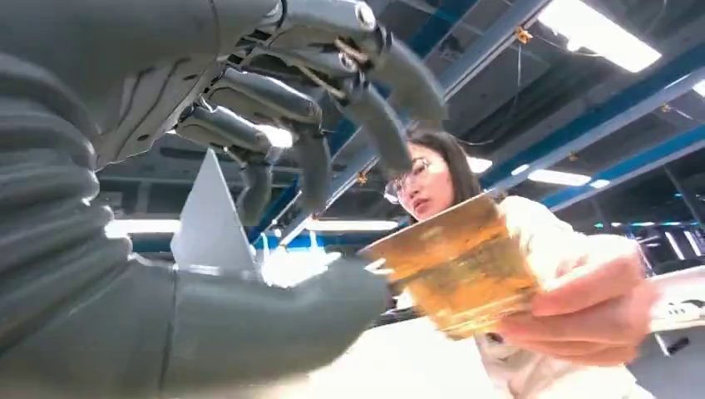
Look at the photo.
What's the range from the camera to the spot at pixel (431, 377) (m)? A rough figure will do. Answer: approx. 0.38 meters
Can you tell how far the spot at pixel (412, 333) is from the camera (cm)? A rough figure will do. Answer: approx. 39 centimeters
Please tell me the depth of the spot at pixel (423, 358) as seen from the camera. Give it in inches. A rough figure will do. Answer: approx. 15 inches
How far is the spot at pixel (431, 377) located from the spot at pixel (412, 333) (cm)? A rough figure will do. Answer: approx. 5 centimeters
